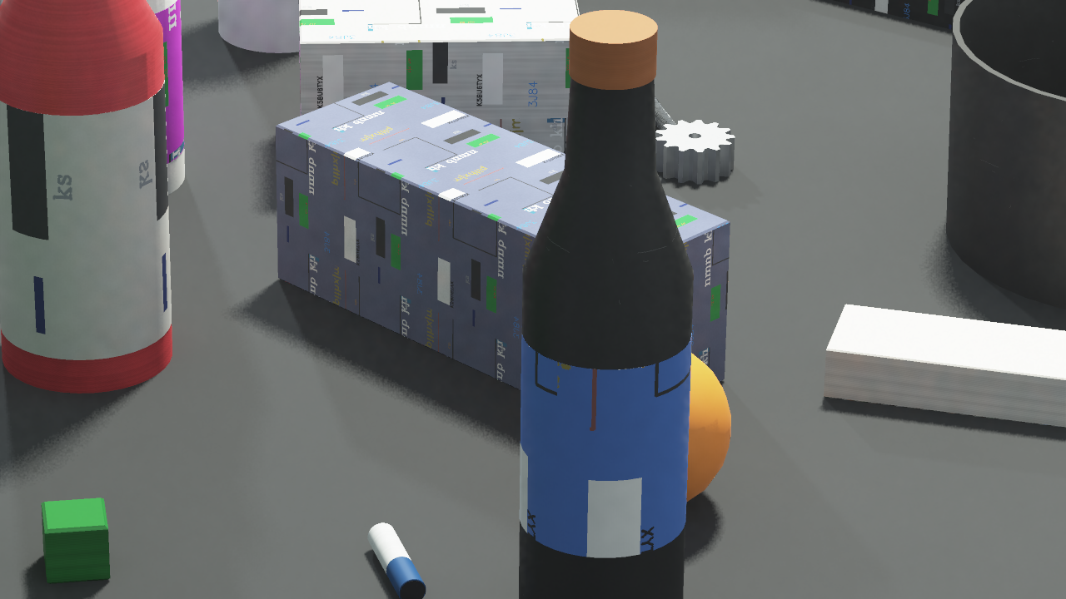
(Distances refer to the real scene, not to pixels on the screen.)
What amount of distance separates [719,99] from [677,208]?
285 mm

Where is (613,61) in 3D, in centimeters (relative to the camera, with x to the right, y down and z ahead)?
(2.7, -8.0, 139.7)

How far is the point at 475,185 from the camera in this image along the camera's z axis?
1.670 meters

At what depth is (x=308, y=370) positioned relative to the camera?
167.9 centimetres

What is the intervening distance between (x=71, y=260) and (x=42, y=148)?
0.160 feet

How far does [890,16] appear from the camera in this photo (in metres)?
2.025

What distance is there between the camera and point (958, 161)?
5.799 ft

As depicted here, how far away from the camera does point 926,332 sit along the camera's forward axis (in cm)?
166.8

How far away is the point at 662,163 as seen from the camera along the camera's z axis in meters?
1.855

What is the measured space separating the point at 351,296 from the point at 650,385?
0.307 metres

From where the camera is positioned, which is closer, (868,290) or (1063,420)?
(1063,420)

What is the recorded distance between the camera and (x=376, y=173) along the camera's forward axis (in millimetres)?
1686

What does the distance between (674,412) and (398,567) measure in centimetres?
13.2

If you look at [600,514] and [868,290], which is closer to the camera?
[600,514]

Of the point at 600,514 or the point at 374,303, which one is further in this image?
the point at 374,303

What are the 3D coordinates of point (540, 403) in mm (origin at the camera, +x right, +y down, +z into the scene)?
(3, 36, 1450)

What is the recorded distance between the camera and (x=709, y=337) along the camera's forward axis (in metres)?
1.659
